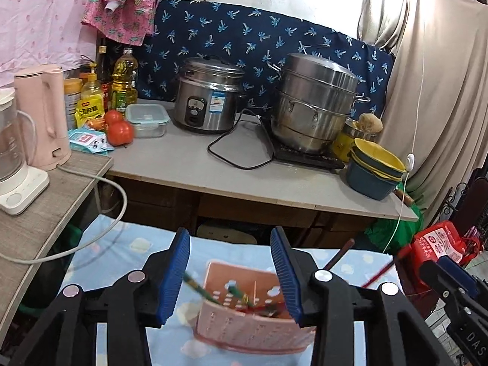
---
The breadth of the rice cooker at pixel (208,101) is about 22.5cm.
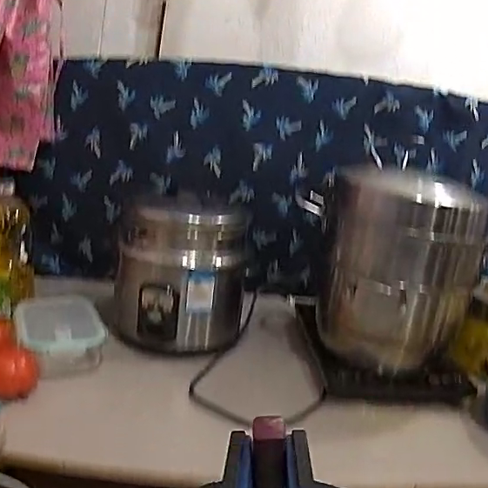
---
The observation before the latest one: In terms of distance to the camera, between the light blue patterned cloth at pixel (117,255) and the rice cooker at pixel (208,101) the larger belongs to the rice cooker.
